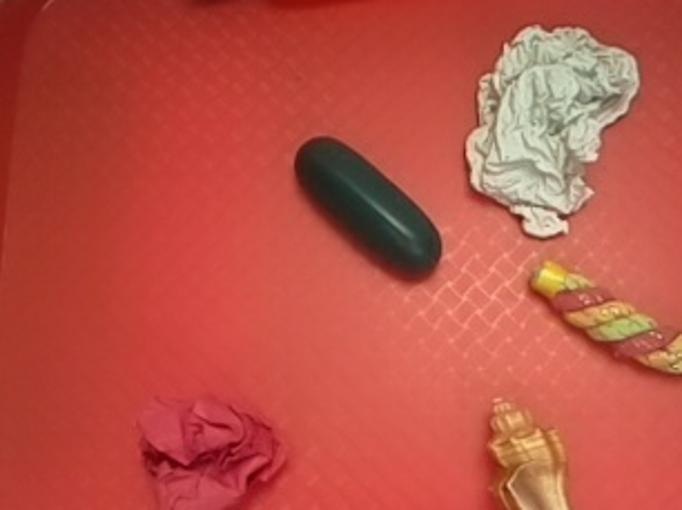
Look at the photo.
The range from the camera to the crumpled dark crimson paper ball at pixel (208, 457) is 0.256 m.
From the viewpoint of this photo, point (328, 491) is 0.278 m away.
Looking through the camera, point (656, 330) is about 0.261 m away.
